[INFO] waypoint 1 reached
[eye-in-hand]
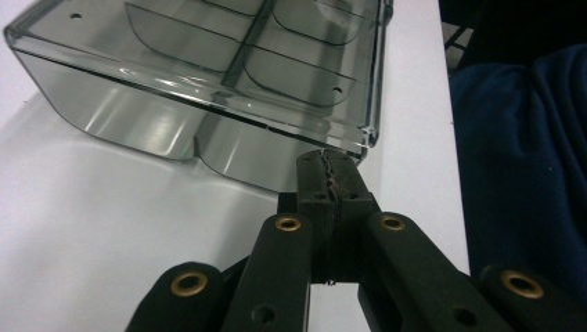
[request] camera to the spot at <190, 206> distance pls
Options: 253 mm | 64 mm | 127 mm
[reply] 127 mm
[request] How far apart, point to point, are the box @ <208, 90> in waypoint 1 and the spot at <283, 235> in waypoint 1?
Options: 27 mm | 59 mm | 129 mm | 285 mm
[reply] 59 mm
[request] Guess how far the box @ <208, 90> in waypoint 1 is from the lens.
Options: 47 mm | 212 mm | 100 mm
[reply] 100 mm
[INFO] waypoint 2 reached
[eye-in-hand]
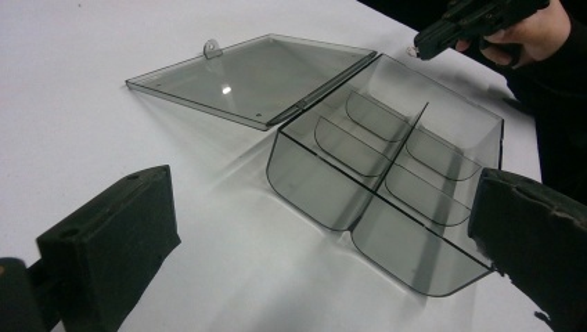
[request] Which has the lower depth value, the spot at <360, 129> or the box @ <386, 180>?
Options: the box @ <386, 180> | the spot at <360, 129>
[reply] the box @ <386, 180>
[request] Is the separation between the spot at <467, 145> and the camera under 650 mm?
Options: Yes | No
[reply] Yes
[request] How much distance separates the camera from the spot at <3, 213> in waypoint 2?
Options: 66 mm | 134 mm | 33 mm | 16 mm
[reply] 134 mm
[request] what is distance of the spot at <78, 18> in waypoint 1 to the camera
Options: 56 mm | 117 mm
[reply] 117 mm
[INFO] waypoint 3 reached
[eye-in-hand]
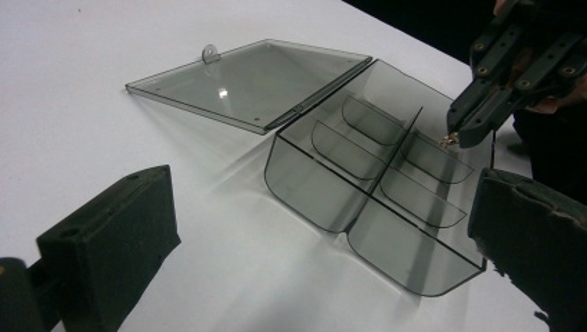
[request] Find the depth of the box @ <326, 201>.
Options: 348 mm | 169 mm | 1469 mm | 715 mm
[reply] 169 mm
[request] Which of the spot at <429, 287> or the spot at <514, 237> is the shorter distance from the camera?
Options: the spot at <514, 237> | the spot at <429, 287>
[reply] the spot at <514, 237>
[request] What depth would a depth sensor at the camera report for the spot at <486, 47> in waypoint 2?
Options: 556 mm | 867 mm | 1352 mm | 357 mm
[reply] 357 mm
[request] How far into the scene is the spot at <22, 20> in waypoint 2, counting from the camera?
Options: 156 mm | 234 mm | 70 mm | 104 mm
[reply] 234 mm
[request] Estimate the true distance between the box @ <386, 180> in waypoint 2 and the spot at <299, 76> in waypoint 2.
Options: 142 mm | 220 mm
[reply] 142 mm
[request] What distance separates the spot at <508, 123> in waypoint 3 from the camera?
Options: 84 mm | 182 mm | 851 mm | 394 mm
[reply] 394 mm
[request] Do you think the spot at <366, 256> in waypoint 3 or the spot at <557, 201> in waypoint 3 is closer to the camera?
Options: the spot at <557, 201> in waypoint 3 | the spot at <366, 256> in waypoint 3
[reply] the spot at <557, 201> in waypoint 3
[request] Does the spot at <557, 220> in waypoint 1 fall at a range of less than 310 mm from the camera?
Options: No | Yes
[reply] Yes
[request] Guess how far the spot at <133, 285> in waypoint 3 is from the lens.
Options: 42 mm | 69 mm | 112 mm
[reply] 69 mm
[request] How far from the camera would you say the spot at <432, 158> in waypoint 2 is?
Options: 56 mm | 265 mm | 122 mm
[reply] 265 mm
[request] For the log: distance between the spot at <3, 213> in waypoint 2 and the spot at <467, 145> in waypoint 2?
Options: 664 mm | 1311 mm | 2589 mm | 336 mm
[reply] 336 mm
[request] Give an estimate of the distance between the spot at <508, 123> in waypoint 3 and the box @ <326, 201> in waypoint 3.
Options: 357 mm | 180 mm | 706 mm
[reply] 357 mm
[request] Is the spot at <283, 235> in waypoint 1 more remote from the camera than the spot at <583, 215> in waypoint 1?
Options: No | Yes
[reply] No
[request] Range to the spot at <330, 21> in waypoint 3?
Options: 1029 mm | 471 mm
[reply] 471 mm
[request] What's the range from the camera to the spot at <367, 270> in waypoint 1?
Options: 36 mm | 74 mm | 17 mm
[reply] 74 mm
